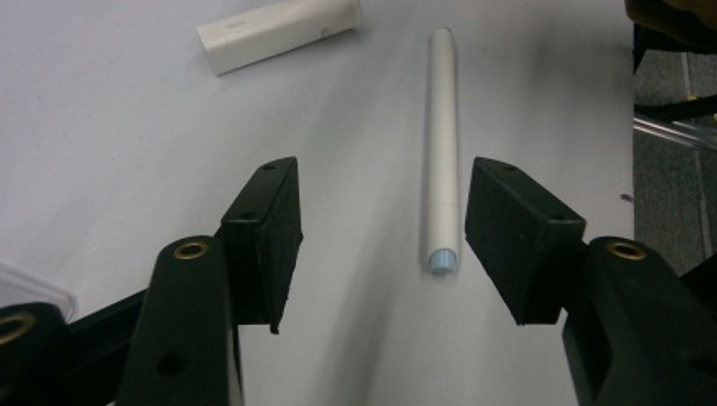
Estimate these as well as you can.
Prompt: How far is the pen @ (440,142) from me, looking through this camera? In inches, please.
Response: 7.0in or so.

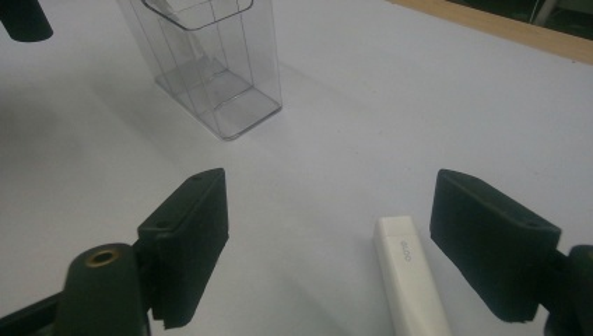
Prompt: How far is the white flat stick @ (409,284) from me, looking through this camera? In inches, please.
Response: 5.4in or so.

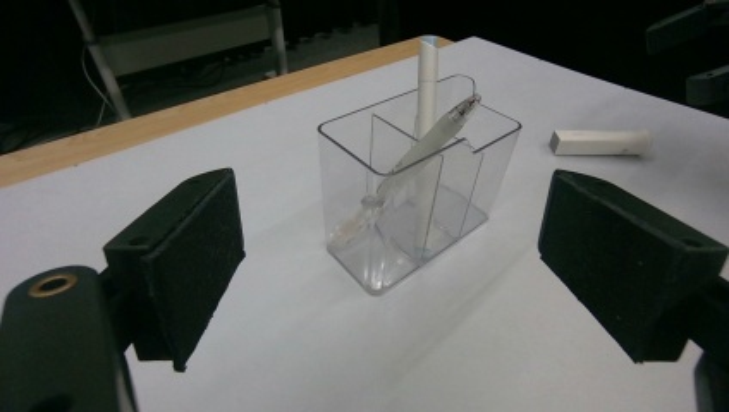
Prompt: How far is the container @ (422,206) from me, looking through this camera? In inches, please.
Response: 8.6in or so.

